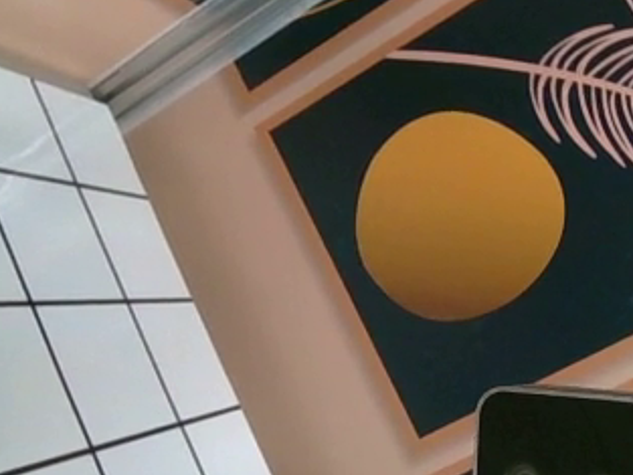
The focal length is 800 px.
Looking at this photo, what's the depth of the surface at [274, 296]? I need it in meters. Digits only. 0.732
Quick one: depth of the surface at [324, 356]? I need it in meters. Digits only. 0.709
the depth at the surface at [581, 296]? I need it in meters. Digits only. 0.629
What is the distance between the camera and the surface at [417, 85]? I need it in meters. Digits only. 0.694
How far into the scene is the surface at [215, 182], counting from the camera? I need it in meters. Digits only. 0.762
